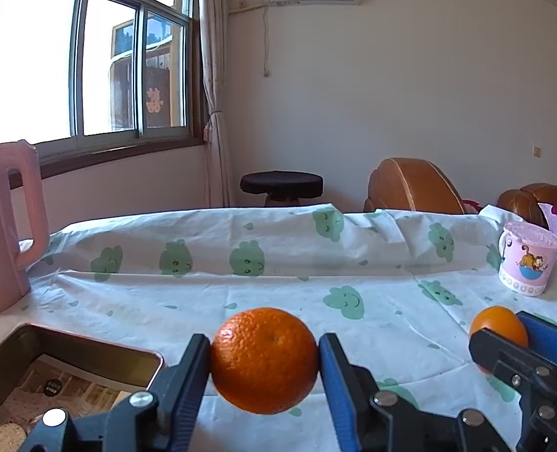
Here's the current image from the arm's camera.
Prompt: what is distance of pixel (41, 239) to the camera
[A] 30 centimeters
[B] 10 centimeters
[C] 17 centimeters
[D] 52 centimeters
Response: [A] 30 centimeters

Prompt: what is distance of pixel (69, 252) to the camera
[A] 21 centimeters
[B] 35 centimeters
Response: [B] 35 centimeters

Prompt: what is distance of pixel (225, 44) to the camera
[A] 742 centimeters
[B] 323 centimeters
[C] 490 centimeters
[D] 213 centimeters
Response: [D] 213 centimeters

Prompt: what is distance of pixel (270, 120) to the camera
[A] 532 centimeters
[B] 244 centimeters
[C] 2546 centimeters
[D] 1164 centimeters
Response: [B] 244 centimeters

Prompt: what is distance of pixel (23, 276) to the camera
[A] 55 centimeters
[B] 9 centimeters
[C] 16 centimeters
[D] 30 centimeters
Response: [D] 30 centimeters

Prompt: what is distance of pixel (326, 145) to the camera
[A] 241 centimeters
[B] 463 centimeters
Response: [A] 241 centimeters

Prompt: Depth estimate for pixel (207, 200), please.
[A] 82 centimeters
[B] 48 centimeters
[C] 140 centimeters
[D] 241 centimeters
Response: [D] 241 centimeters

